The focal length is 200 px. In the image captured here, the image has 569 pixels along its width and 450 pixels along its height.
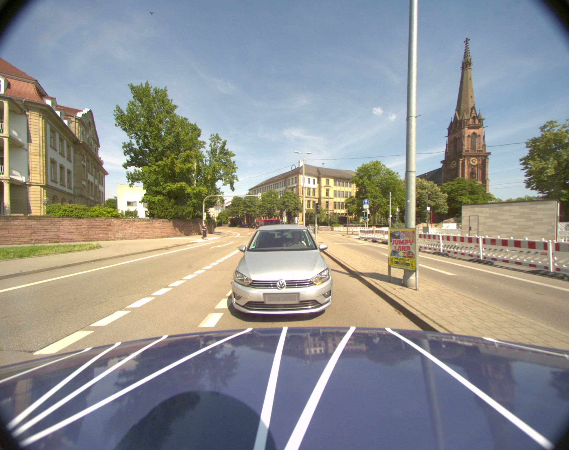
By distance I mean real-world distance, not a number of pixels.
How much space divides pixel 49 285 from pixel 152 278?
9.34 ft

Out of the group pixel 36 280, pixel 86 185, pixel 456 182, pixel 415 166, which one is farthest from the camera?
pixel 456 182

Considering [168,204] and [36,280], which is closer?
[36,280]

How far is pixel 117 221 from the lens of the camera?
19.7 m

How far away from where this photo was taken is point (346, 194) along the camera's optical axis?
78051 millimetres

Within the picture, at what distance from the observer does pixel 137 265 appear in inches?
351

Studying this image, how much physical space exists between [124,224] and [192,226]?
9.19 m

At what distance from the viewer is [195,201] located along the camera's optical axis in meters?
26.3

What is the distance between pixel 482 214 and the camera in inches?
494

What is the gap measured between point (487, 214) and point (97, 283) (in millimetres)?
19530

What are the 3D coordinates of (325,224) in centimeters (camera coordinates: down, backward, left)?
(-73, -6311, -1267)

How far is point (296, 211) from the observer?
61634mm

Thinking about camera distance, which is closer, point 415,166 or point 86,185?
point 415,166

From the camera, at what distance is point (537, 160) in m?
35.0

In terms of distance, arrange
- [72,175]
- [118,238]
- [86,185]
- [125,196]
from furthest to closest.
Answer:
1. [125,196]
2. [86,185]
3. [72,175]
4. [118,238]

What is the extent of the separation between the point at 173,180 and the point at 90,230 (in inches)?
438

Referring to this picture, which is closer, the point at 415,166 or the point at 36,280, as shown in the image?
the point at 415,166

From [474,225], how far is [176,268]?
1737cm

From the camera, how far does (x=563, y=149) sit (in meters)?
34.6

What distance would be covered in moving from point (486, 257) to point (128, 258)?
743 inches

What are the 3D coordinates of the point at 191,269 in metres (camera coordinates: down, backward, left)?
(1.68, -7.98, 3.77)

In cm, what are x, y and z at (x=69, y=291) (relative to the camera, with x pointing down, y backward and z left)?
(176, -552, 598)

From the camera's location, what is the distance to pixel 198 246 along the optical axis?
1673 cm
